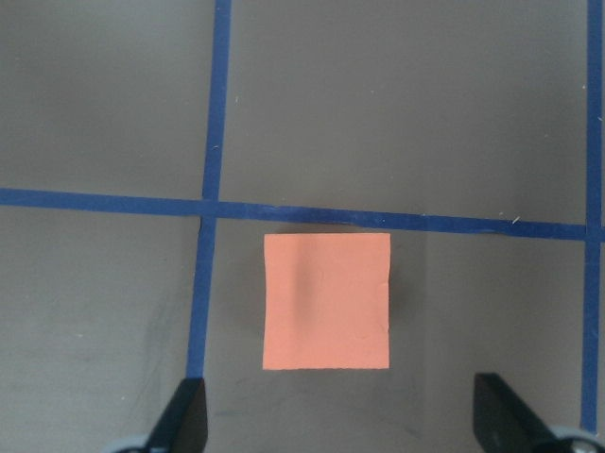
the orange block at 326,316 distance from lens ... 201mm.
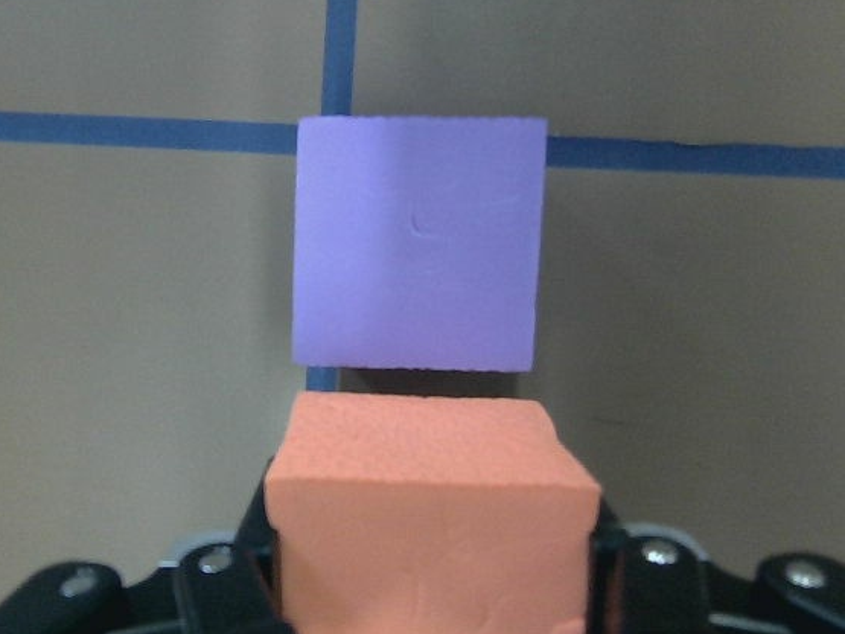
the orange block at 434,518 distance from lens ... 122mm.
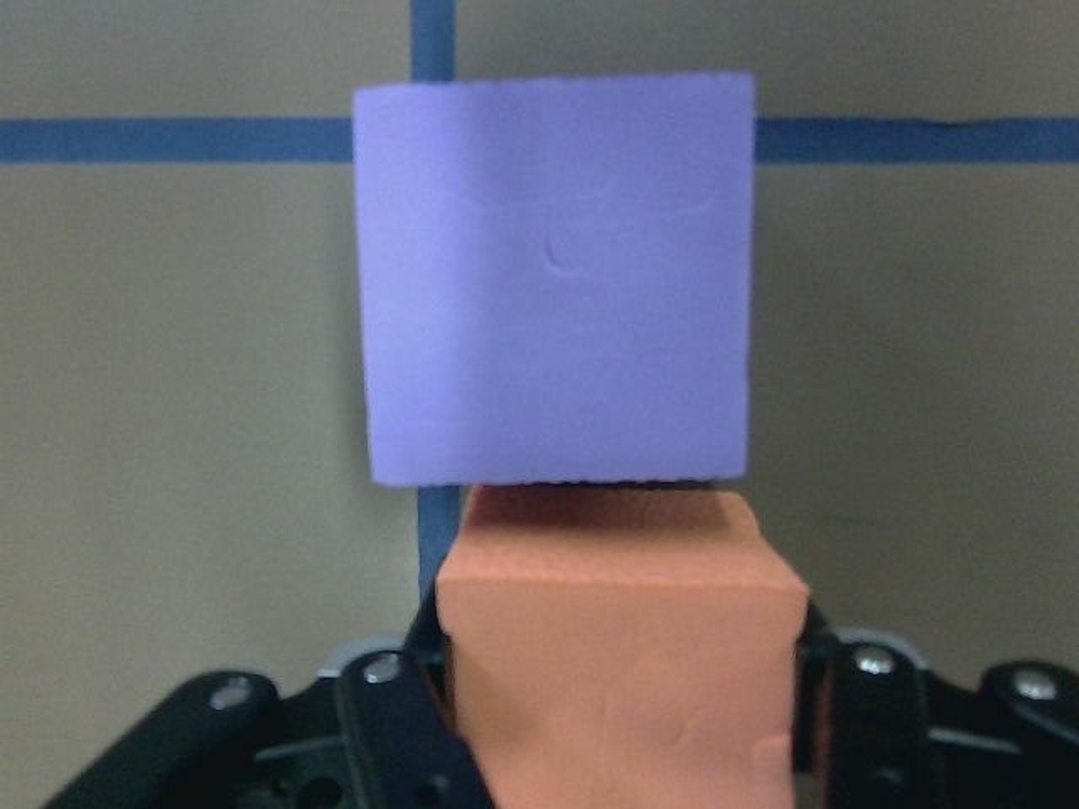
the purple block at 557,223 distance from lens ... 115mm.
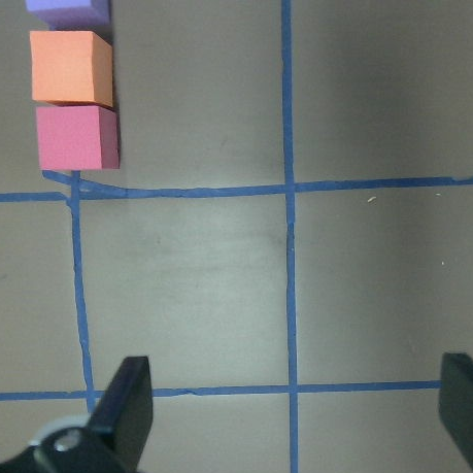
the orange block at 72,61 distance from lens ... 445mm.
